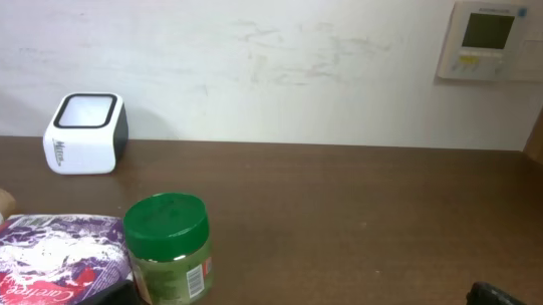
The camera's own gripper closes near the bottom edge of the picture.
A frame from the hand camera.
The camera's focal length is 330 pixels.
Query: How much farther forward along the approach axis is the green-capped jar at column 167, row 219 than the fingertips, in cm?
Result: About 15.6 cm along the axis.
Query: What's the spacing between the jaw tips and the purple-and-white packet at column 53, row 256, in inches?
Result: Roughly 9.7 in.
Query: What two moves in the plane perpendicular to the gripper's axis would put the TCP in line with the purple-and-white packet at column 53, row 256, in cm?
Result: Go 19.0 cm left and 8.6 cm down.
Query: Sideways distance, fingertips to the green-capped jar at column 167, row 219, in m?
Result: Maybe 0.109 m left.
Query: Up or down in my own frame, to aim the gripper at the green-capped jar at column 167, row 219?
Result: Go down.
